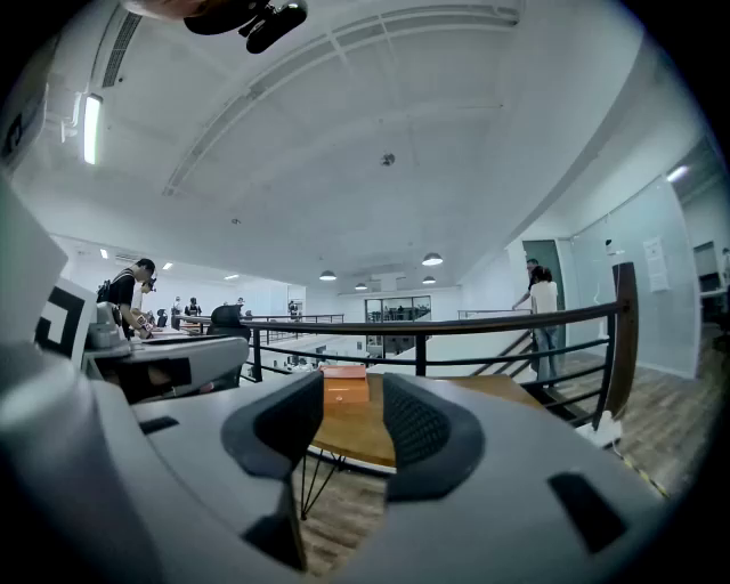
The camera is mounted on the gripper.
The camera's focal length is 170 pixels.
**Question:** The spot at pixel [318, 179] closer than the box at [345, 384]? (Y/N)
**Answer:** N

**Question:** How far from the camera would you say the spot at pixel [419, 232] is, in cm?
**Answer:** 394.4cm

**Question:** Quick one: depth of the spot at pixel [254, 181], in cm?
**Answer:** 229.4cm

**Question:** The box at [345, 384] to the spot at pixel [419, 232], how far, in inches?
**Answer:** 160.0in

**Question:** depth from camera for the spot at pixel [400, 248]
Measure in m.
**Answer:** 4.709m

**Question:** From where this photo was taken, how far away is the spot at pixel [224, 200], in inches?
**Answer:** 97.5in

